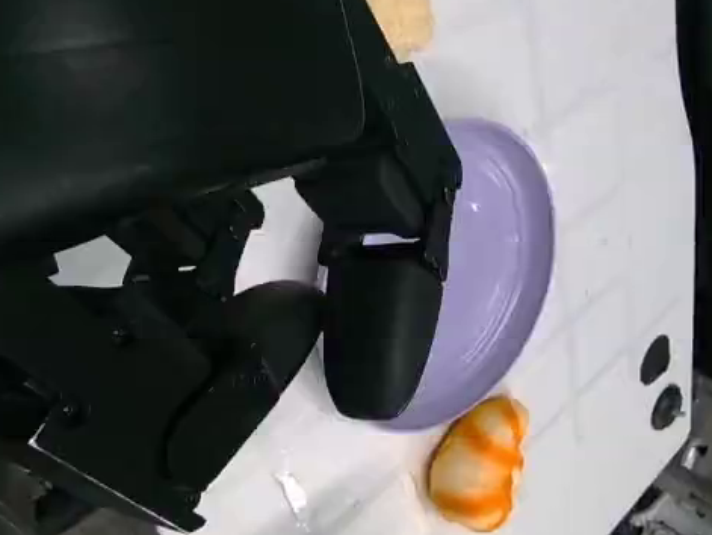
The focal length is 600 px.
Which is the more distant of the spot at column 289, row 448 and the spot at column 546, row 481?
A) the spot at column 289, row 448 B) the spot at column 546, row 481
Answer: B
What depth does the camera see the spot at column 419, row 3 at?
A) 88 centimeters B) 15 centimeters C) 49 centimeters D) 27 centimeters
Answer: D
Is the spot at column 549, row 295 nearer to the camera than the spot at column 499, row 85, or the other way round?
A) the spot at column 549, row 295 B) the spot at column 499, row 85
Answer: B
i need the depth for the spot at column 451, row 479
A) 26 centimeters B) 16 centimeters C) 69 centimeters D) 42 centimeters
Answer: D
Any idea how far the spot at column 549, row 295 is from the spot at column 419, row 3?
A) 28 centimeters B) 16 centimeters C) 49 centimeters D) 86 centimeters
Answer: A
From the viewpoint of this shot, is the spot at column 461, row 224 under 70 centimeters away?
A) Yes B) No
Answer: A
